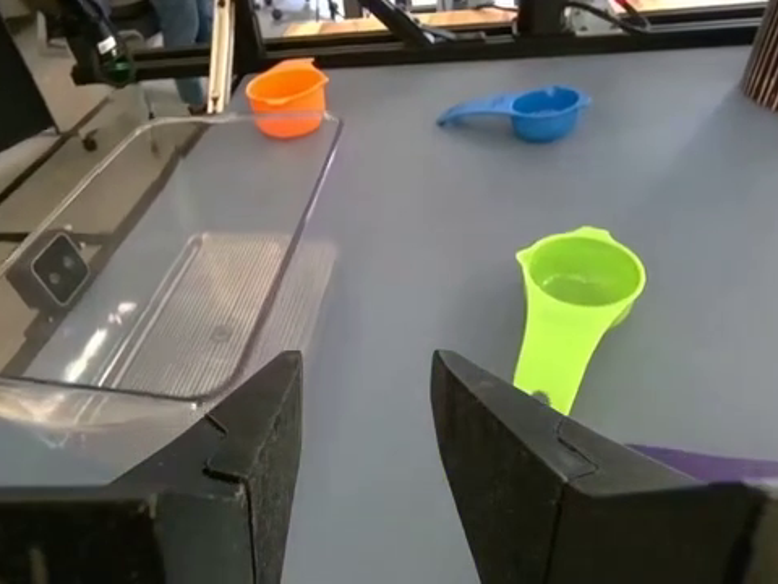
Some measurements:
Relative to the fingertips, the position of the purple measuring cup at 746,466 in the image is lower.
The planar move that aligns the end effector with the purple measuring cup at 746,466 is 18.5 cm to the right and 10.6 cm down.
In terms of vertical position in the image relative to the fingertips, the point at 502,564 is further down.
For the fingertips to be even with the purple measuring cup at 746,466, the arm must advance 10.6 cm.
